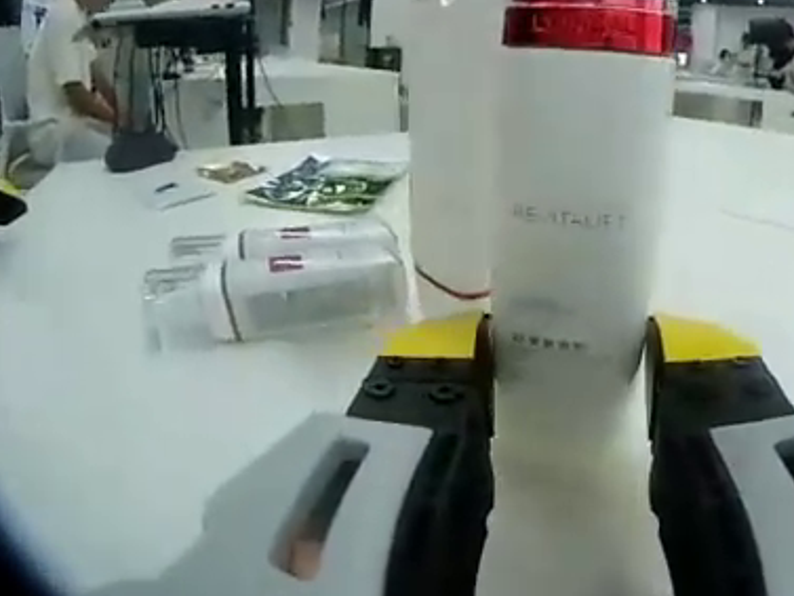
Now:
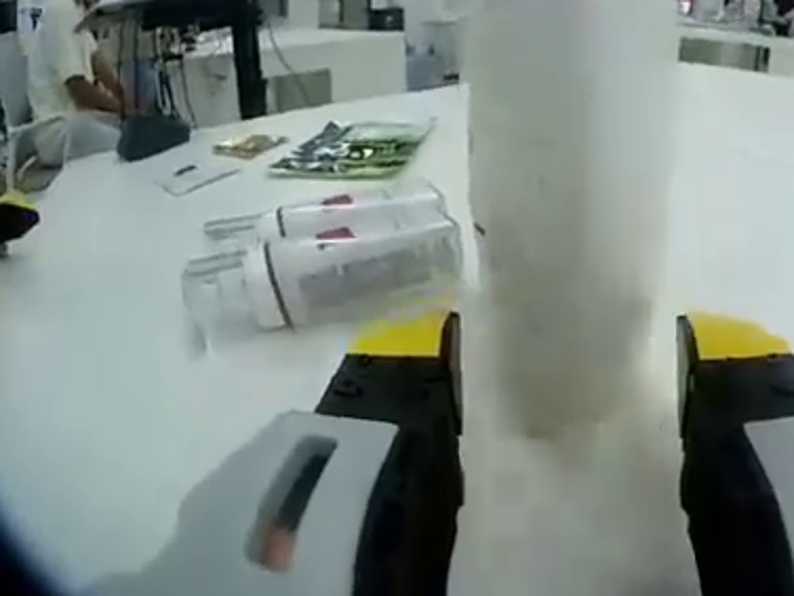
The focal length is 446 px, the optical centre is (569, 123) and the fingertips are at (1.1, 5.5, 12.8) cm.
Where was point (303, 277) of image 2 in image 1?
[251, 298]
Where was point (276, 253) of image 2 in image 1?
[231, 273]
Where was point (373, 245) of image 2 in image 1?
[319, 274]
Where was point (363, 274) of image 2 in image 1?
[306, 300]
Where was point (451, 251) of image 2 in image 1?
[392, 286]
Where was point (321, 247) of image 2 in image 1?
[272, 271]
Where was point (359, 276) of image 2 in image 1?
[302, 302]
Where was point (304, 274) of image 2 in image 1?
[252, 295]
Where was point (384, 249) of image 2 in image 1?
[328, 279]
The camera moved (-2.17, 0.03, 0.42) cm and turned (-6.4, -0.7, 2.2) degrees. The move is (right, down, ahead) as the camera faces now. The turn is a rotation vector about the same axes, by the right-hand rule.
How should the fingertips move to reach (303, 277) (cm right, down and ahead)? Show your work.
Same point in image 1: (251, 298)
Lens distortion: too large to triangulate
Depth ~ 13.5 cm
Right of the camera ~ -9.7 cm
Down from the camera ~ 5.6 cm
Offset = (right, down, depth) - fingertips = (-9.7, 5.6, 13.5) - (1.1, 5.5, 12.8) = (-10.8, 0.1, 0.7) cm
Would closing now pinch that exact spot? no
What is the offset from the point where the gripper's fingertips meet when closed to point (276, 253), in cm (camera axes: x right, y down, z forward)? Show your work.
Same point in image 1: (231, 273)
Lens distortion: too large to triangulate
Depth ~ 13.7 cm
Right of the camera ~ -11.1 cm
Down from the camera ~ 4.9 cm
Offset = (right, down, depth) - fingertips = (-11.1, 4.9, 13.7) - (1.1, 5.5, 12.8) = (-12.2, -0.6, 0.9) cm
Would closing now pinch that exact spot? no
